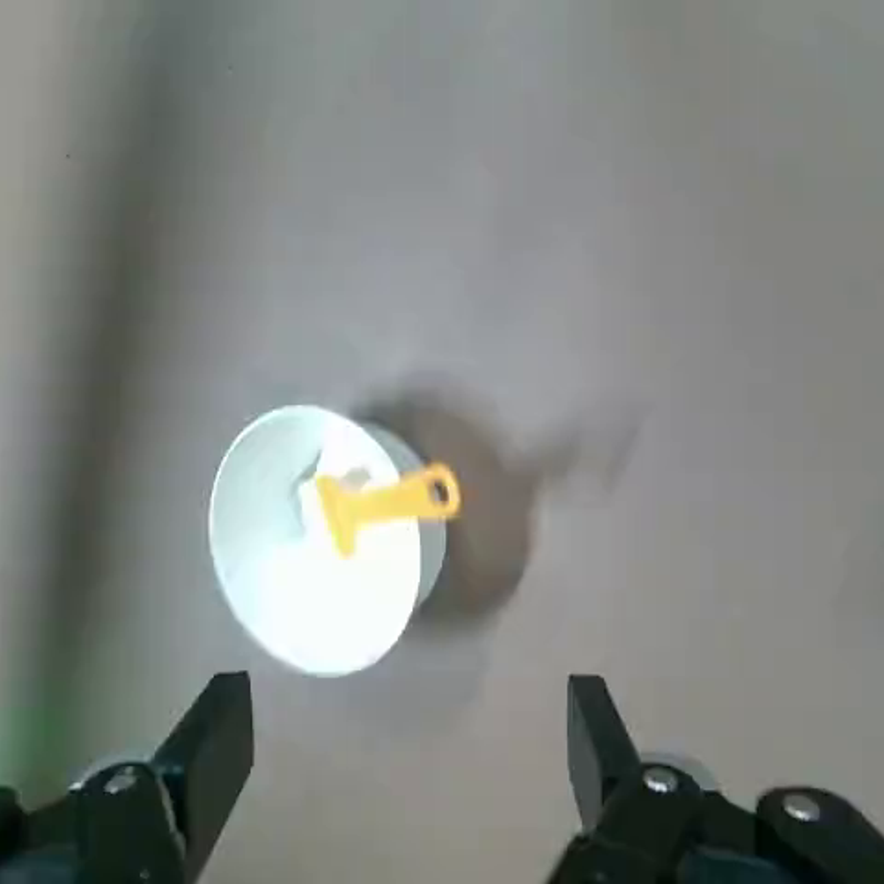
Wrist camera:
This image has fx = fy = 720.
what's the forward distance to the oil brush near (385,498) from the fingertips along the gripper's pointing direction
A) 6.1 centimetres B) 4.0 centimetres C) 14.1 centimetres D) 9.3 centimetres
C) 14.1 centimetres
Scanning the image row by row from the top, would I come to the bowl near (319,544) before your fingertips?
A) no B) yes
B) yes
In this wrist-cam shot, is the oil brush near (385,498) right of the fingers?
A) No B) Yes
A) No
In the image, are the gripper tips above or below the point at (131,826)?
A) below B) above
B) above
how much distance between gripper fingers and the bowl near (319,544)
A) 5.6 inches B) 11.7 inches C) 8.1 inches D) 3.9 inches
C) 8.1 inches
